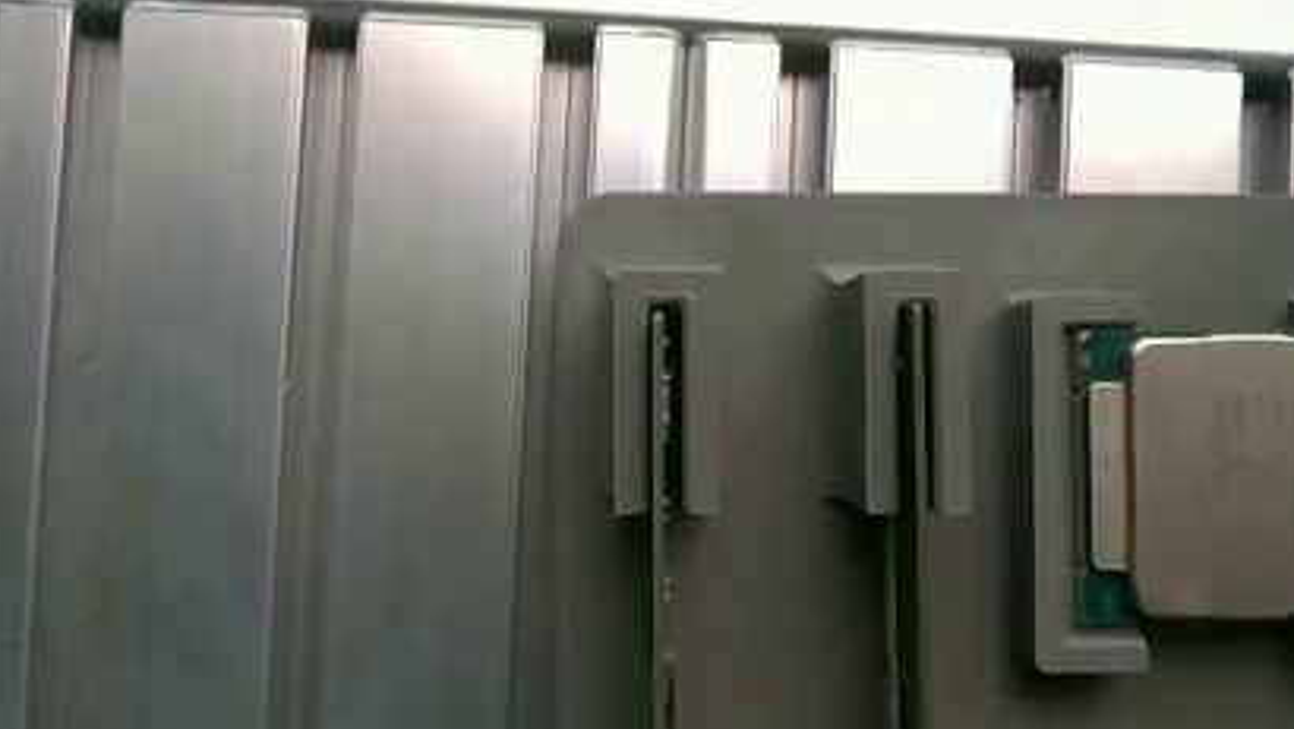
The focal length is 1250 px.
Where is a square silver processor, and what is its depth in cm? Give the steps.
Pixel: (1251, 427)
Edges: (1251, 336), (1251, 616)
Span in the image = 616 - 336 = 280 px
Actual span ≈ 4.3 cm
Distance = focal length · actual span / span in the image = 1250 · 4.3 / 280 = 19.2 cm
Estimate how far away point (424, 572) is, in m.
0.21
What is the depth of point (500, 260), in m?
0.21
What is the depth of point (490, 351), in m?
0.21
